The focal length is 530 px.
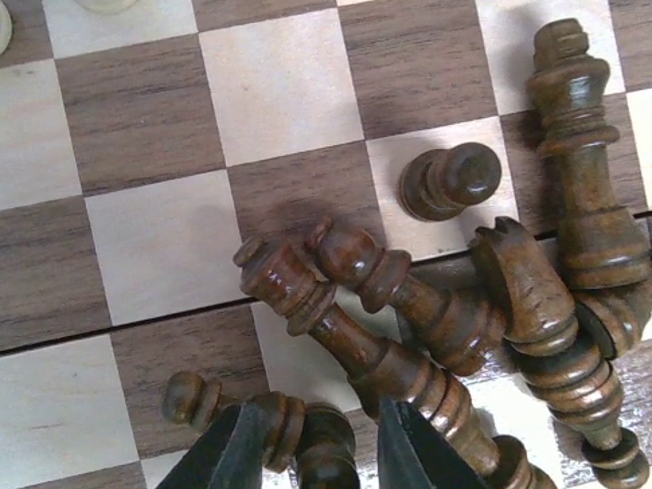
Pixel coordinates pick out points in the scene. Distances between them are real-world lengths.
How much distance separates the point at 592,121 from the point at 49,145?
4.40 inches

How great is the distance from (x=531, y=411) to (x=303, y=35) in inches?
3.89

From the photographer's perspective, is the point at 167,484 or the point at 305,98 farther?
the point at 305,98

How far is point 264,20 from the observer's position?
0.369 ft

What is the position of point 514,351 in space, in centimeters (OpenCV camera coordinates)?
(4.2, 2.4, 11.9)

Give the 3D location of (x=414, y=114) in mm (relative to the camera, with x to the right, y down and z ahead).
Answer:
(19, -29, 116)

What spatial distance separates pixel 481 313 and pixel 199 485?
6.3 centimetres

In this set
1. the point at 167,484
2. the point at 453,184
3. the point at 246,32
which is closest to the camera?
the point at 167,484

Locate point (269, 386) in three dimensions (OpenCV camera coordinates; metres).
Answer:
(-0.012, 0.031, 0.115)

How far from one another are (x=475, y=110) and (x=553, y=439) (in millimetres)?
77

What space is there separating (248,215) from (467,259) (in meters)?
0.049

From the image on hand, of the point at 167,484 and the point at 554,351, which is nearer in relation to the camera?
the point at 167,484

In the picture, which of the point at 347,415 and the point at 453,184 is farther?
the point at 347,415

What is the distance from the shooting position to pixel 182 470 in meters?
0.067

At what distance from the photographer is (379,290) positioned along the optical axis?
102mm

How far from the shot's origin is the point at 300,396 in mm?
115

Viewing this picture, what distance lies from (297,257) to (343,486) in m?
0.042

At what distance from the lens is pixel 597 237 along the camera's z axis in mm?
105

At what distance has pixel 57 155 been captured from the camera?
0.109 meters

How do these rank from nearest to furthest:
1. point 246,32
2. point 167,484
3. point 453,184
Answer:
point 167,484, point 453,184, point 246,32

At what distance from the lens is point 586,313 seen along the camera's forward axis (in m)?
0.106

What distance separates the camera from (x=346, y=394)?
0.116 m

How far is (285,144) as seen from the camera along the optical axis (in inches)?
4.47
